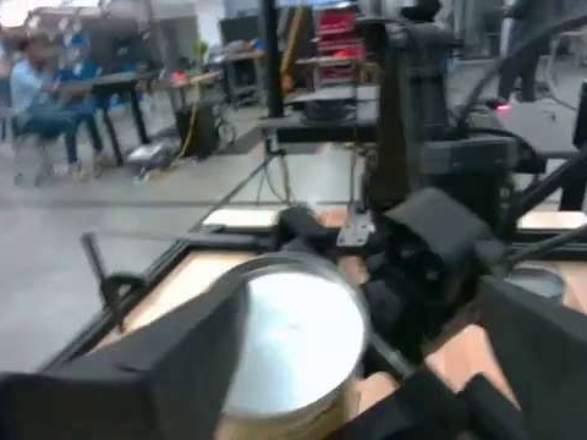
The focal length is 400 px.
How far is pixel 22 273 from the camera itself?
2.746 meters

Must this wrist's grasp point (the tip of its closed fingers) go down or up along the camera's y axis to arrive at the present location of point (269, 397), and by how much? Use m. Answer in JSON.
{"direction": "down", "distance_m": 0.040}

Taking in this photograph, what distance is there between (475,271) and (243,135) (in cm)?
527.9

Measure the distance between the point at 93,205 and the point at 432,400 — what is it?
406.5cm

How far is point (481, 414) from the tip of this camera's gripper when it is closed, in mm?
111

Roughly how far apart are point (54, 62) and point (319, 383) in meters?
5.484

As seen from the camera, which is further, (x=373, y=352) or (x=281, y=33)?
(x=281, y=33)

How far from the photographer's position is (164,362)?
0.064 metres

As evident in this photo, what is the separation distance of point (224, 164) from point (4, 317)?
8.535 feet

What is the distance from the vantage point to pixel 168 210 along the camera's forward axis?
3472 mm

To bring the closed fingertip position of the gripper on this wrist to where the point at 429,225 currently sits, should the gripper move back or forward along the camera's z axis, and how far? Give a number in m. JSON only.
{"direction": "forward", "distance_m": 0.079}

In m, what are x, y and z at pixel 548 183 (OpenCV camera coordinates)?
(0.370, -0.053, 0.540)

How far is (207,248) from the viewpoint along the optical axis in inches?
30.01

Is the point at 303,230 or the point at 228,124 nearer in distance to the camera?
the point at 303,230

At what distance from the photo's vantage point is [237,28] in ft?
16.640

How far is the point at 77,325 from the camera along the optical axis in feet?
7.023

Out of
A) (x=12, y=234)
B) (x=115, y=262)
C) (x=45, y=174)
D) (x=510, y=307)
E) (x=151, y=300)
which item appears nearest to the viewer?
(x=510, y=307)

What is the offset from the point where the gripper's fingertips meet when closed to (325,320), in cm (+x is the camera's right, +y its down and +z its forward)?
(-0.8, 1.9, 4.3)

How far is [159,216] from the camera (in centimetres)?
335.3

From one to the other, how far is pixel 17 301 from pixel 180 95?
3.120 metres

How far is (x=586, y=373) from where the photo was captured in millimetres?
63

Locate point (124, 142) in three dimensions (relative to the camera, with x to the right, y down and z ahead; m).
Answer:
(-1.977, -0.914, 4.856)

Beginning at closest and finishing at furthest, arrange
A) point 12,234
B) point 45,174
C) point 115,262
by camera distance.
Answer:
point 115,262, point 12,234, point 45,174

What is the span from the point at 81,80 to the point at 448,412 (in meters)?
4.737

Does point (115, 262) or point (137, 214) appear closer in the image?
point (115, 262)

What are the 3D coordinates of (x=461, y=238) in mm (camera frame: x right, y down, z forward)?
(80, 9, 181)

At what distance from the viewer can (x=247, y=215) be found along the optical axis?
2.823ft
